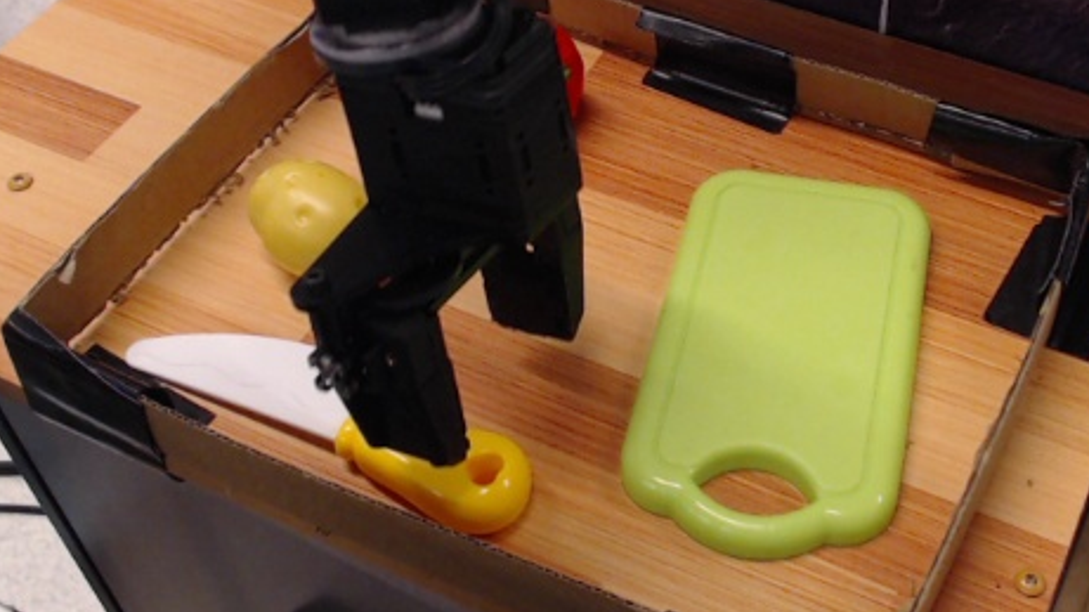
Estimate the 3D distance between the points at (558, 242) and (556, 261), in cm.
0.7
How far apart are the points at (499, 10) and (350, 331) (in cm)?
8.2
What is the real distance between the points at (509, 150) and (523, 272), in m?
0.086
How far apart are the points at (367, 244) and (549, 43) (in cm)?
6.3
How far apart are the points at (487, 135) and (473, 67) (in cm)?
1.6
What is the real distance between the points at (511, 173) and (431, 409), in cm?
6.4
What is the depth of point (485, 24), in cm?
32.5
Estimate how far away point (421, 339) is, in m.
0.335
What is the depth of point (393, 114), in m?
0.328
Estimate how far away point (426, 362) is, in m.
0.338
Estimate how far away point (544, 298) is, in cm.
40.1
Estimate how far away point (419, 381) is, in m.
0.337
